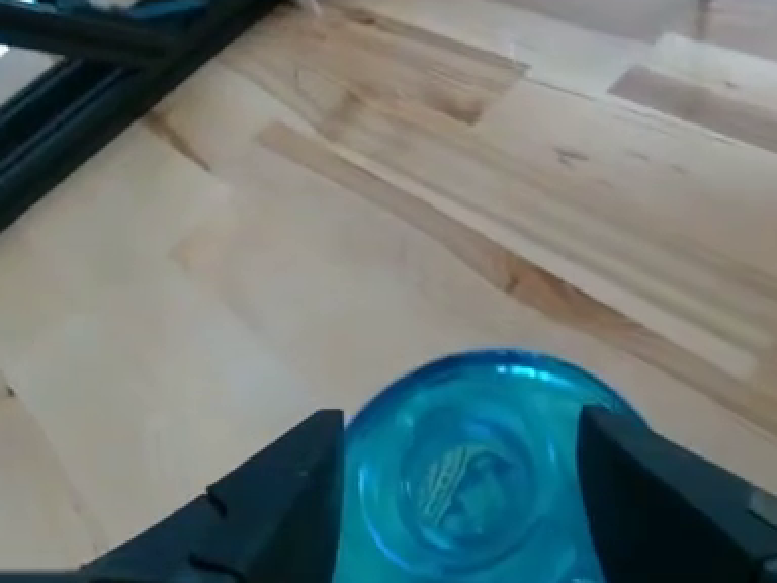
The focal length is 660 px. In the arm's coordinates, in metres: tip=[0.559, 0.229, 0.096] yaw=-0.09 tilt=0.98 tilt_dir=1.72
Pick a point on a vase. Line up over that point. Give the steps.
Vase: pixel (480, 515)
Where the gripper would land: (486, 468)
Gap right in the image: about -0.001 m
Gap up in the image: about -0.008 m
Image right, in the arm's axes = (cos(yaw), sin(yaw)) = (cos(-0.09), sin(-0.09)) = (0.996, -0.090)
Image up, in the arm's axes = (-sin(yaw), cos(yaw)) = (0.090, 0.996)
Move = gap right * image right + gap up * image up = -0.001 * (0.996, -0.090) + (-0.008) * (0.090, 0.996) = (-0.002, -0.008) m
Goal = tip + move = (0.559, 0.229) + (-0.002, -0.008) = (0.557, 0.221) m
Distance to move = sqrt((-0.002)^2 + (-0.008)^2) = 0.008 m
Lined up before moving (within 0.02 m)? 0.008 < 0.02, so yes
